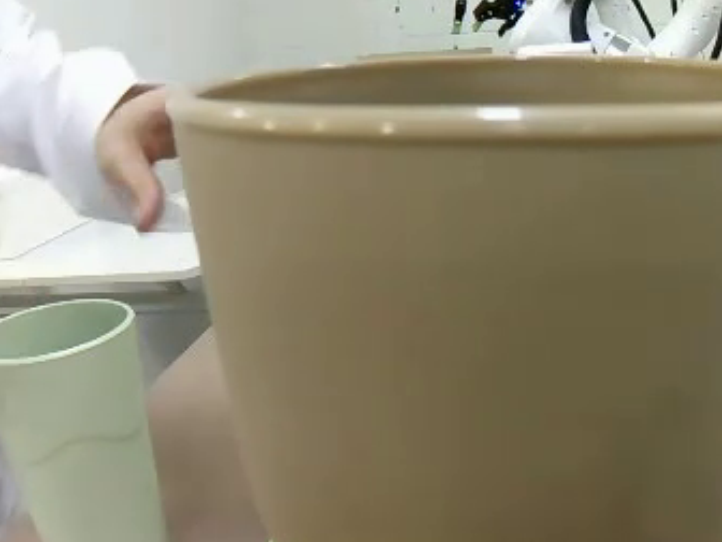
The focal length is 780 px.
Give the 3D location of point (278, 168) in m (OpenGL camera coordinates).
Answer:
(-0.007, 0.008, -0.064)

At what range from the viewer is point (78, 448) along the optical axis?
0.344m

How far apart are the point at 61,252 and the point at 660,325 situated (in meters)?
1.354

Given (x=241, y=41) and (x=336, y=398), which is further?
(x=241, y=41)

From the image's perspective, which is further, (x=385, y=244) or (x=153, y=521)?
(x=153, y=521)

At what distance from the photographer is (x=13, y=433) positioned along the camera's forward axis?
335 millimetres

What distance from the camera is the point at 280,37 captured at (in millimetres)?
3666

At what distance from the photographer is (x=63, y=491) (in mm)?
347

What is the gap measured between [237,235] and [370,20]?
12.239ft

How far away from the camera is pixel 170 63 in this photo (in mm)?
2876

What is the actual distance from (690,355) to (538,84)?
57mm

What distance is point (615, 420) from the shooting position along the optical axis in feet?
0.215

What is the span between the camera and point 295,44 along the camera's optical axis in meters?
3.669

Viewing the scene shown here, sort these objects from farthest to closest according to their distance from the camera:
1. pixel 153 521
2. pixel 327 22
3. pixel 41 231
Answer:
pixel 327 22, pixel 41 231, pixel 153 521

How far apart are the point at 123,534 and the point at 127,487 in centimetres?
2.6

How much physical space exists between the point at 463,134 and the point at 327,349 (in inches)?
0.93

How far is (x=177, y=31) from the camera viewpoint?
9.677ft

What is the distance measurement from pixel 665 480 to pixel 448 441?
0.071ft

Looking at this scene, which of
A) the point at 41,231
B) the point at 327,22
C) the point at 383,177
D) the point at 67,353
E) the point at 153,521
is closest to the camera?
the point at 383,177

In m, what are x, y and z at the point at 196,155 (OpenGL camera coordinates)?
(-0.015, 0.011, -0.071)

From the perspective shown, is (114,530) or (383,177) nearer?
(383,177)

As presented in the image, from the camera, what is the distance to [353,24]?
3.623 m

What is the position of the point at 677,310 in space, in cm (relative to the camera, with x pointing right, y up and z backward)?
(2.6, -0.3, -6.1)
